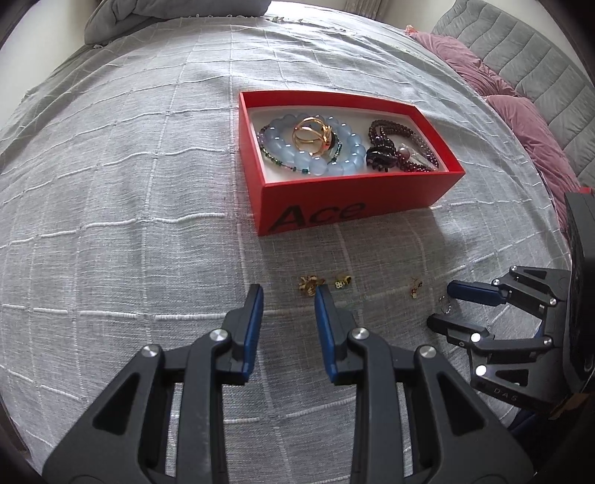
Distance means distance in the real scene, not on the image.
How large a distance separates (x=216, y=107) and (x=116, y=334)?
233 millimetres

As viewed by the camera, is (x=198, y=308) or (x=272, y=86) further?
(x=272, y=86)

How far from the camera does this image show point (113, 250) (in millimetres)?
134

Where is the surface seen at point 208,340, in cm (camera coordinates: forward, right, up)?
(7.5, -3.0, -3.9)

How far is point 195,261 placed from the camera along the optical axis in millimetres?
143

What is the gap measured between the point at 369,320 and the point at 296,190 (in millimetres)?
101

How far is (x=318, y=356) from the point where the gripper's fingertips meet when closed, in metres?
0.046

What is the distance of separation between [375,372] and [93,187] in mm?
240

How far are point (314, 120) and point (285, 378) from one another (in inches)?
6.63

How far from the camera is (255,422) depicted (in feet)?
0.342

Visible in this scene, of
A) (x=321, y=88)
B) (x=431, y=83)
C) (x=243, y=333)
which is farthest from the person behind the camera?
(x=431, y=83)

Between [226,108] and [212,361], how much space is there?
0.235 meters

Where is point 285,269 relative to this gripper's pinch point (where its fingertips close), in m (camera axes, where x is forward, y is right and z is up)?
(0.019, -0.001, 0.012)

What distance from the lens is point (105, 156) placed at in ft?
0.544

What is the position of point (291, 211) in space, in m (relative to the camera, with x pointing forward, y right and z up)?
(0.137, 0.002, 0.014)

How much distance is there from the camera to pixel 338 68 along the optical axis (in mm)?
302

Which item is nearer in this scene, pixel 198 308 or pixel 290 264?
pixel 198 308

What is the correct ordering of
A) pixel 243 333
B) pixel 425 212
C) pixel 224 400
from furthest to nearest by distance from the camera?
pixel 425 212, pixel 224 400, pixel 243 333

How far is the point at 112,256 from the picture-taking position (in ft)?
0.432

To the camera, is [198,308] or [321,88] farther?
[321,88]

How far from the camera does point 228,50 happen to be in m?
0.292

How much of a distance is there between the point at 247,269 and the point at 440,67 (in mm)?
1014

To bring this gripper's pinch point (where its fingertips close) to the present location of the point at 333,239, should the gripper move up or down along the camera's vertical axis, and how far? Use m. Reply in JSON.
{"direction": "up", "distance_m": 0.031}

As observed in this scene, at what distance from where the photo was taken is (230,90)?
226 millimetres

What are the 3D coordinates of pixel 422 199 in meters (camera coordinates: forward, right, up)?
(0.176, 0.119, 0.031)

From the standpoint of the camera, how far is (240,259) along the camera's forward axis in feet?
0.486

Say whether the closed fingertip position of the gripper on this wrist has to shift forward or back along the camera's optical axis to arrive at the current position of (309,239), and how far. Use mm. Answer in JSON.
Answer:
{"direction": "forward", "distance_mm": 31}
